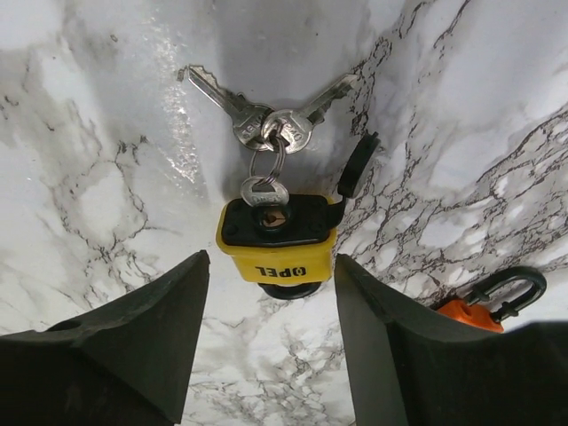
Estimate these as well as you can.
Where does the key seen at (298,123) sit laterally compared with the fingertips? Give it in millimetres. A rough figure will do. The left-right offset of the key seen at (298,123) with respect to the end effector is 11 millimetres to the right.
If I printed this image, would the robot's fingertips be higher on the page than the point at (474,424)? Yes.
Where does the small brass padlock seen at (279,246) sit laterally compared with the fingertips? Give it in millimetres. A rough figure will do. The left-right offset of the small brass padlock seen at (279,246) with respect to the end effector is 4 millimetres to the right.
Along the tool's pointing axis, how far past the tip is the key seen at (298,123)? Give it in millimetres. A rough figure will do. To be level with the key seen at (298,123), the gripper must still advance 27 millimetres.
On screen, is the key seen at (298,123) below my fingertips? No.
